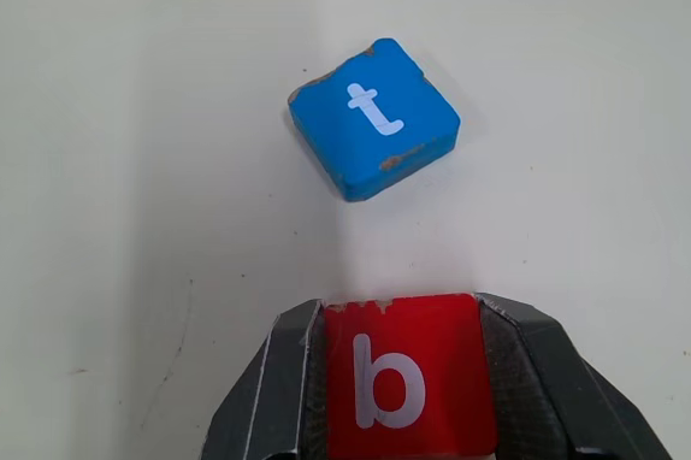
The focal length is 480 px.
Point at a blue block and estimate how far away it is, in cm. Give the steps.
Position in the image: (374, 121)
Opposite edges: (316, 154), (431, 85)
Size in pixels = √((431 − 316)² + (154 − 85)²) = 134 px
Actual size ≈ 3.4 cm
Distance = focal length × actual size ÷ size in pixels = 480 × 3.4 ÷ 134 = 12.2 cm
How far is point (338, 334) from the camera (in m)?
0.096
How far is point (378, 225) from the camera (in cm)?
12.0
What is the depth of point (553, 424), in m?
0.063
